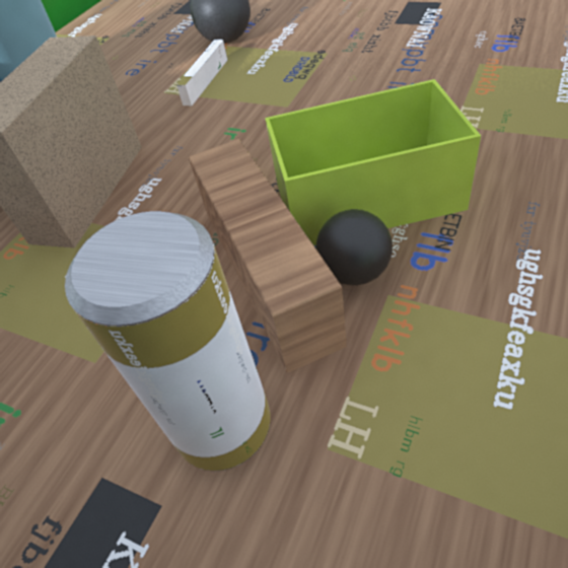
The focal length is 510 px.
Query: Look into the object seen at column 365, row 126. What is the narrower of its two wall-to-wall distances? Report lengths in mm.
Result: 70
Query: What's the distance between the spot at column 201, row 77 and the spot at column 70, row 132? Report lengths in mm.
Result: 187
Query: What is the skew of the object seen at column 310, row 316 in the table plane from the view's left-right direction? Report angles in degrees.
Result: 67
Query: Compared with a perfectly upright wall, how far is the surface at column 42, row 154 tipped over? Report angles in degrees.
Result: 0
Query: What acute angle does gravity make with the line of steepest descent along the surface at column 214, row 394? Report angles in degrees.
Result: 0
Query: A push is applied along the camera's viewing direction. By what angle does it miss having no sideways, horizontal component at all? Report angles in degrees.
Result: 41
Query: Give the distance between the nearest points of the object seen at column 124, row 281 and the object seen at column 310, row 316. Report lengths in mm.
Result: 19
